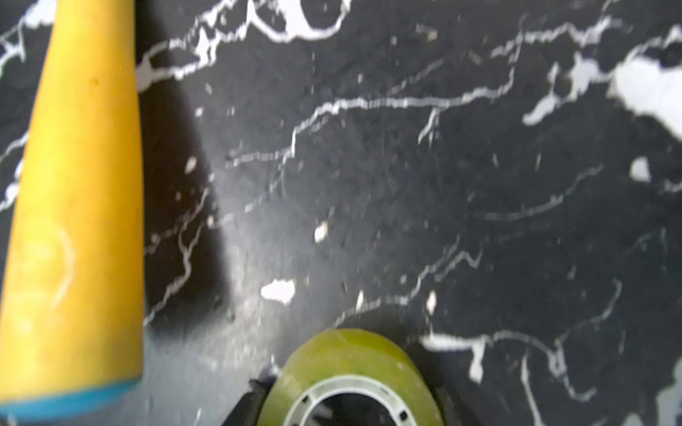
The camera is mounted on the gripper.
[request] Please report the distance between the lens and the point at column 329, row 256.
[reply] roughly 10 cm
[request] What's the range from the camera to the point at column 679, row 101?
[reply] roughly 10 cm
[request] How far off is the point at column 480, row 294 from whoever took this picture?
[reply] roughly 10 cm
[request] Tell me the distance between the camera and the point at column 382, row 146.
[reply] roughly 10 cm
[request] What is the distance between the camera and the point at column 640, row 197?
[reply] roughly 10 cm
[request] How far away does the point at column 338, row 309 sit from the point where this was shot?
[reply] roughly 10 cm
